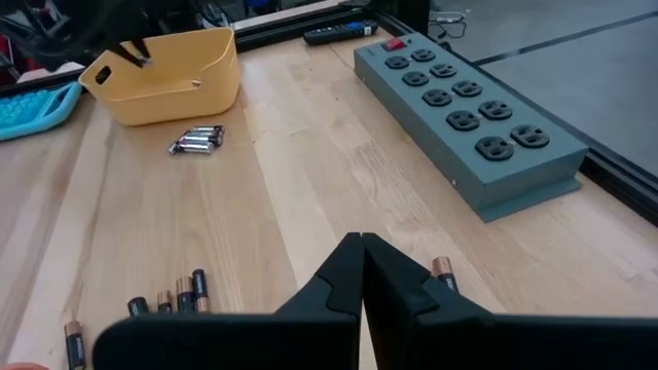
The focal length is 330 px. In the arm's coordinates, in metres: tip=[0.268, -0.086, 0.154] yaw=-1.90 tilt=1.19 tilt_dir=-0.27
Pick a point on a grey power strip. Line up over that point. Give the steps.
Grey power strip: pixel (508, 157)
Spot straight below the gripper: below the image
Offset right in the image: about 0.133 m
Offset up in the image: about 0.168 m
Image right, in the arm's axes = (cos(yaw), sin(yaw)) = (cos(-1.90), sin(-1.90)) = (-0.323, -0.946)
Image up, in the arm's axes = (-sin(yaw), cos(yaw)) = (0.946, -0.323)
Move = offset right * image right + offset up * image up = 0.133 * (-0.323, -0.946) + 0.168 * (0.946, -0.323) = (0.116, -0.180) m
New position = tip + move = (0.268, -0.086) + (0.116, -0.180) = (0.384, -0.266) m
Distance to move = sqrt(0.116^2 + (-0.180)^2) = 0.214 m
Lined up before moving (within 0.02 m)? 0.214 >= 0.02, so no
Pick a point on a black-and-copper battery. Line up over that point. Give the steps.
Black-and-copper battery: pixel (72, 328)
Spot straight below the gripper: below the image
Offset right in the image: about -0.247 m
Offset up in the image: about 0.053 m
Image right, in the arm's axes = (cos(yaw), sin(yaw)) = (cos(-1.90), sin(-1.90)) = (-0.323, -0.946)
Image up, in the arm's axes = (-sin(yaw), cos(yaw)) = (0.946, -0.323)
Move = offset right * image right + offset up * image up = -0.247 * (-0.323, -0.946) + 0.053 * (0.946, -0.323) = (0.130, 0.217) m
New position = tip + move = (0.268, -0.086) + (0.130, 0.217) = (0.398, 0.131) m
Distance to move = sqrt(0.130^2 + 0.217^2) = 0.253 m
Lined up before moving (within 0.02 m)? 0.253 >= 0.02, so no
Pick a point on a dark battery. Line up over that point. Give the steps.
Dark battery: pixel (183, 283)
Spot straight below the gripper: below the image
Offset right in the image: about -0.162 m
Offset up in the image: about 0.088 m
Image right, in the arm's axes = (cos(yaw), sin(yaw)) = (cos(-1.90), sin(-1.90)) = (-0.323, -0.946)
Image up, in the arm's axes = (-sin(yaw), cos(yaw)) = (0.946, -0.323)
Move = offset right * image right + offset up * image up = -0.162 * (-0.323, -0.946) + 0.088 * (0.946, -0.323) = (0.136, 0.125) m
New position = tip + move = (0.268, -0.086) + (0.136, 0.125) = (0.404, 0.039) m
Distance to move = sqrt(0.136^2 + 0.125^2) = 0.185 m
Lined up before moving (within 0.02 m)? 0.185 >= 0.02, so no
